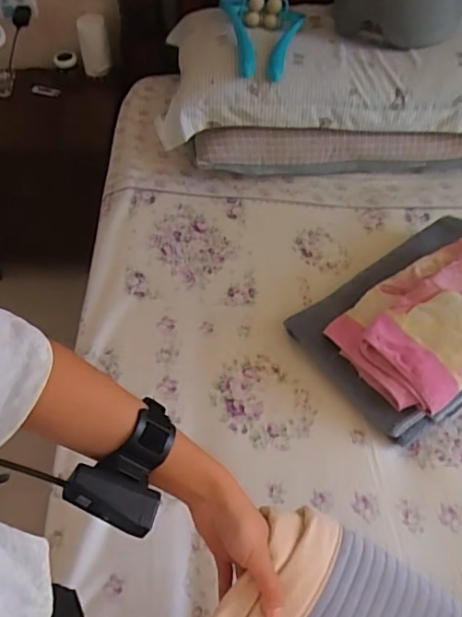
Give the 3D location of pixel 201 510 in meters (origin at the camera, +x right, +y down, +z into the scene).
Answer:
(-0.025, 0.168, 0.456)

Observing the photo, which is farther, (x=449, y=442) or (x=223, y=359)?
(x=223, y=359)

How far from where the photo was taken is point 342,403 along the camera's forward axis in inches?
34.41

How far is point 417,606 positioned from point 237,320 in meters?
0.57

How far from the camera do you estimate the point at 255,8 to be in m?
1.14

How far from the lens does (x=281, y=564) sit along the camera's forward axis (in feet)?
1.50

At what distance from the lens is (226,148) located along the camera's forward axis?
45.28 inches

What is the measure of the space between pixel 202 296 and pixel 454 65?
64.4cm

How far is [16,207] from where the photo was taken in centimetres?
155.9

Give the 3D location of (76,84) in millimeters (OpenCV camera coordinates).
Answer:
(-427, -616, 1502)

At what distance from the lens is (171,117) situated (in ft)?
3.51

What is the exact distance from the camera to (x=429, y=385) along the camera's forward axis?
0.81m

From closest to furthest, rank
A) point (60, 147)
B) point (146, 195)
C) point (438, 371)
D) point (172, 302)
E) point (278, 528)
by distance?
point (278, 528)
point (438, 371)
point (172, 302)
point (146, 195)
point (60, 147)

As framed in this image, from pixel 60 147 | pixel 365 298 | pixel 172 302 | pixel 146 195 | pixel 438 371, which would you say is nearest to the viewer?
pixel 438 371

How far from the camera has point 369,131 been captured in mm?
1114

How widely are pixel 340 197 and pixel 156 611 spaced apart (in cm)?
87.9

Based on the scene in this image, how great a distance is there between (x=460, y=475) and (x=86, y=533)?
0.54m

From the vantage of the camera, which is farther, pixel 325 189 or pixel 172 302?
pixel 325 189

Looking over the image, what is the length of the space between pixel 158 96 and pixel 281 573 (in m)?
1.22

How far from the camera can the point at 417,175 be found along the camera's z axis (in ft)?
3.92

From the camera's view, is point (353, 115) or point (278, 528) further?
point (353, 115)

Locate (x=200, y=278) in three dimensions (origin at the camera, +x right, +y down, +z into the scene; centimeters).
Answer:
(-5.9, -5.9, 106.1)

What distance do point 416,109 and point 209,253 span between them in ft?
1.56
